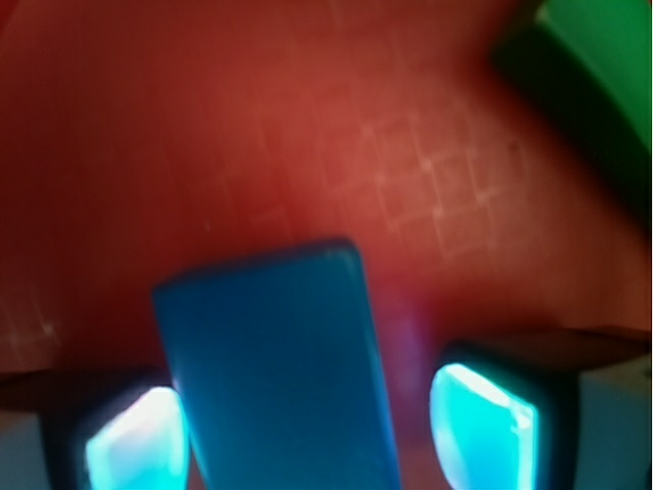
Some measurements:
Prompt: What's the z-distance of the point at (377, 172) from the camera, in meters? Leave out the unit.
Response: 0.069

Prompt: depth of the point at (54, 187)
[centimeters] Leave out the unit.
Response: 6.9

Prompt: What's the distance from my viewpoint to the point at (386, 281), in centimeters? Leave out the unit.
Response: 6.7

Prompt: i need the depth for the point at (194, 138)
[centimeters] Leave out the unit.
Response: 6.8

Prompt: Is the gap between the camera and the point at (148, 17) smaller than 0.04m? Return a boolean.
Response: false

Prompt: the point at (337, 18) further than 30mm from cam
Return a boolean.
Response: true

